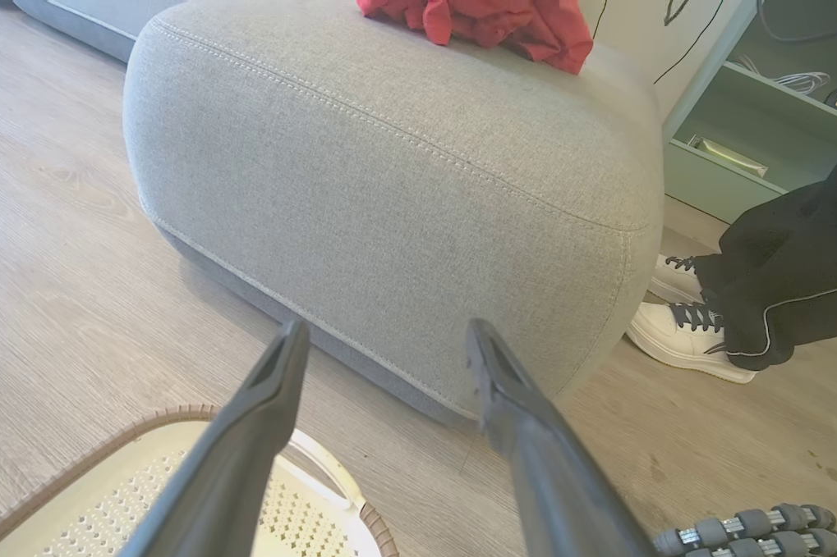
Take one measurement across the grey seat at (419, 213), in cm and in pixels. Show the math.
Physical span ≈ 54.2 cm
Edges: (130, 161), (655, 257)
Span in pixels = √((655 − 130)² + (257 − 161)²) = 534 px
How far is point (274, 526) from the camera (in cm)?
35.8
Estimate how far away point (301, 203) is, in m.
0.36
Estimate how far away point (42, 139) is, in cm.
74.6
